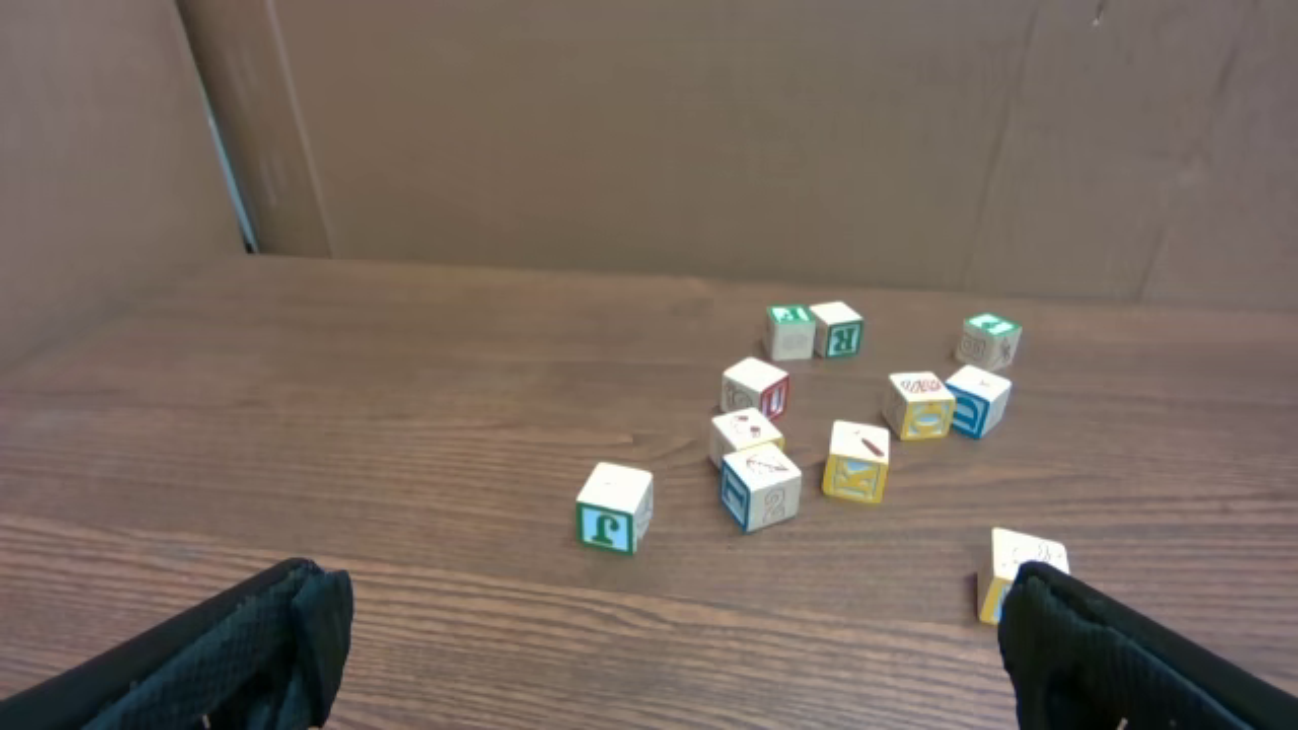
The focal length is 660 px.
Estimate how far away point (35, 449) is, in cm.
40.0
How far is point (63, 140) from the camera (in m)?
0.534
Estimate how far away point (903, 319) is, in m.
0.546
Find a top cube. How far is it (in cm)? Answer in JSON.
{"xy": [988, 337], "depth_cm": 45.9}
